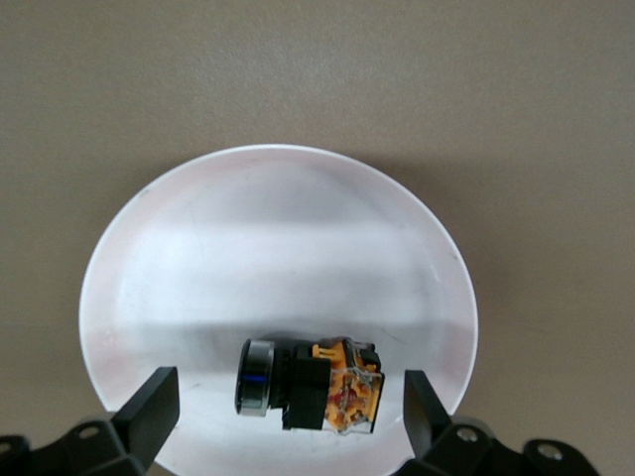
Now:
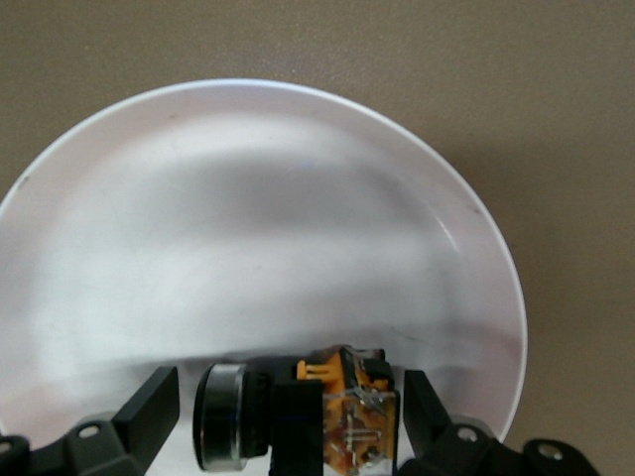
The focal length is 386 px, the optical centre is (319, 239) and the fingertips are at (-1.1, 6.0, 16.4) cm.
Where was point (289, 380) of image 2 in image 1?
[307, 356]
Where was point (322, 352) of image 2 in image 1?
[330, 341]
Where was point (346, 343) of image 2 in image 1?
[347, 336]
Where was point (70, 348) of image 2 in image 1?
[139, 313]
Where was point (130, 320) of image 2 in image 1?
[189, 296]
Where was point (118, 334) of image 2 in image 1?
[178, 306]
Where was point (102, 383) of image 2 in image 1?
[159, 341]
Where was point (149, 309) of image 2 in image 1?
[205, 290]
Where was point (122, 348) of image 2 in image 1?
[179, 316]
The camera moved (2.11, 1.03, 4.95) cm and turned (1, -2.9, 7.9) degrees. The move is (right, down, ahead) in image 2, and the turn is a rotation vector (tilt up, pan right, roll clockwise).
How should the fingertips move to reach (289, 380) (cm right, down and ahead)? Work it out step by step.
Same point in image 1: (307, 356)
Lens distortion: small
Without the rotation = (307, 356) rotated by (-1, 2.9, -7.9) degrees = (343, 363)
Parallax in x = 343 - 289 = 54 px
Pixels from centre = 343 - 319 = 24 px
Depth = (focal length * move right - pixels from centre * move ahead) / parallax = (386 * 2.11 - 24 * 4.95) / 54 = (814.46 - 118.8) / 54 = 695.66 / 54 = 12.9 cm
Right of the camera = (x - centre x) * depth / focal length = (289 - 319) * 12.9 / 386 = -1.0 cm
Down from the camera = (y - centre y) * depth / focal length = (380 - 239) * 12.9 / 386 = 4.7 cm
Offset = (right, down, depth) - fingertips = (-1.0, 4.7, 12.9) - (-1.1, 6.0, 16.4) = (0.1, -1.3, -3.5) cm
Between the fingers? maybe
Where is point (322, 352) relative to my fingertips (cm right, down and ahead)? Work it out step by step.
Same point in image 1: (330, 341)
Lens distortion: small
Without the rotation = (330, 341) rotated by (-1, 2.9, -7.9) degrees = (364, 345)
Parallax in x = 364 - 322 = 42 px
Pixels from centre = 364 - 319 = 45 px
Depth = (focal length * move right - pixels from centre * move ahead) / parallax = (386 * 2.11 - 45 * 4.95) / 42 = (814.46 - 222.75) / 42 = 591.71 / 42 = 14.1 cm
Right of the camera = (x - centre x) * depth / focal length = (322 - 319) * 14.1 / 386 = 0.1 cm
Down from the camera = (y - centre y) * depth / focal length = (352 - 239) * 14.1 / 386 = 4.1 cm
Offset = (right, down, depth) - fingertips = (0.1, 4.1, 14.1) - (-1.1, 6.0, 16.4) = (1.2, -1.9, -2.3) cm
Between the fingers? no
